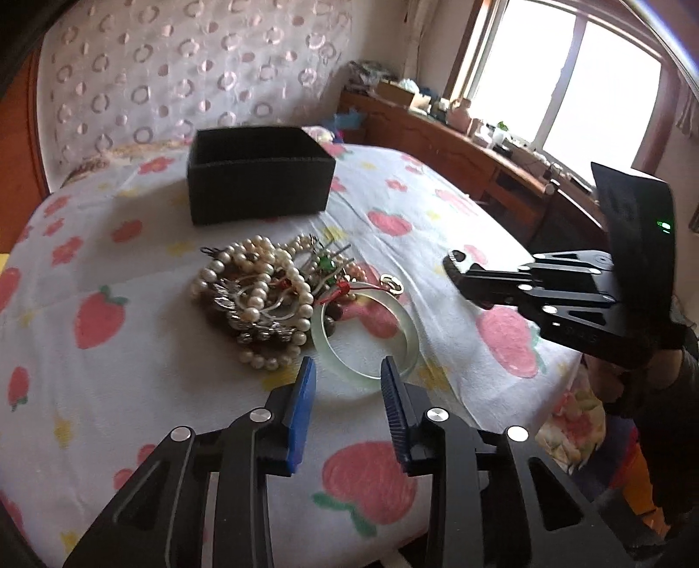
the surface at (169, 215) camera distance ... 8.0 inches.
the surface at (504, 106) depth value ... 50.1 inches.
depth of the surface at (338, 178) ... 12.6 inches.
